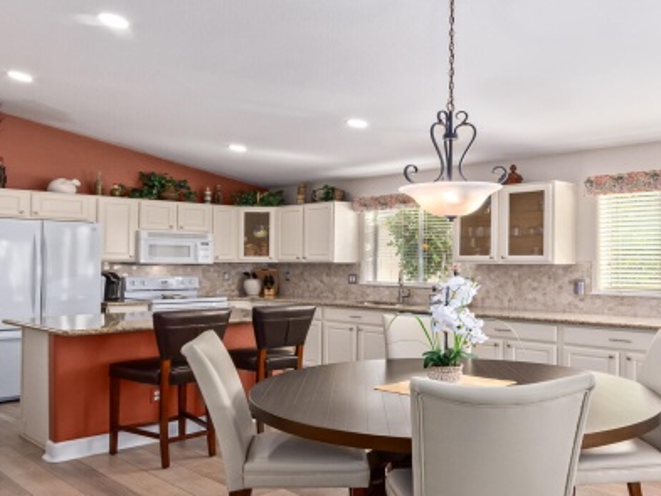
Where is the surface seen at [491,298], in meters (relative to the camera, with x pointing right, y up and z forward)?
(1.42, -0.44, 5.75)

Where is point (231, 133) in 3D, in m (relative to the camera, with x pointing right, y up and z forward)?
(-0.83, 0.98, 5.89)

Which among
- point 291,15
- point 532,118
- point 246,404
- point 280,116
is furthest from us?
point 280,116

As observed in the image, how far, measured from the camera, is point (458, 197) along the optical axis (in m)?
2.61

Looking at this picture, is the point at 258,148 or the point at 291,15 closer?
the point at 291,15

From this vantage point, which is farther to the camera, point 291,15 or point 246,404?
point 291,15

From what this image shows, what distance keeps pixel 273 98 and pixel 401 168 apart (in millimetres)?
1958

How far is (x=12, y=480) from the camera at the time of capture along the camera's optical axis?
371 centimetres

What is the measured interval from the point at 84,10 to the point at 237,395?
243 cm

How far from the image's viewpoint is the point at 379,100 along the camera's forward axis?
14.7 feet

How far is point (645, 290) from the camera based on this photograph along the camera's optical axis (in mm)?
4750

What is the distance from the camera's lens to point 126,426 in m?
4.20

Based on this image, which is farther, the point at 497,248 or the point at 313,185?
the point at 313,185

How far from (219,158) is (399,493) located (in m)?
5.26

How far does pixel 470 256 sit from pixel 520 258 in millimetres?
506

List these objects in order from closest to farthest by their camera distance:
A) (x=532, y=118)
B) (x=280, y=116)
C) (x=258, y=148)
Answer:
(x=532, y=118) < (x=280, y=116) < (x=258, y=148)

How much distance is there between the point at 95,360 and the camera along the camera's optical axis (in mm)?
4256

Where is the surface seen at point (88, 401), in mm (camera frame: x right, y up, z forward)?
(-1444, -926, 4207)

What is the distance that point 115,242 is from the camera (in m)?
6.58

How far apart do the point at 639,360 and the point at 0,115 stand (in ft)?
18.7

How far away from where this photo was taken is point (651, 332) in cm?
407

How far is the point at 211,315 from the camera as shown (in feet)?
13.1

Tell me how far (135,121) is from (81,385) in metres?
2.65
